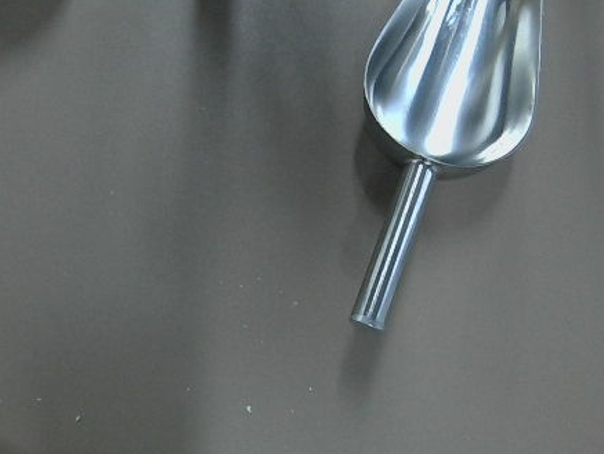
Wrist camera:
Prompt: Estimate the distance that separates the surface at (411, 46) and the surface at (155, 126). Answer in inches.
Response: About 6.2 in apart.

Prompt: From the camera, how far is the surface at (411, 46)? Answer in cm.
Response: Approximately 37.7 cm.

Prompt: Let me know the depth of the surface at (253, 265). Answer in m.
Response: 0.374 m.

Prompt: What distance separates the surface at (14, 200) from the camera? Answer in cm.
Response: Roughly 37.0 cm from the viewpoint.

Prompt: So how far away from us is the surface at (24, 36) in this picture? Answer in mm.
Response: Looks like 388 mm.

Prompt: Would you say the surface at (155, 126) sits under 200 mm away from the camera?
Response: No

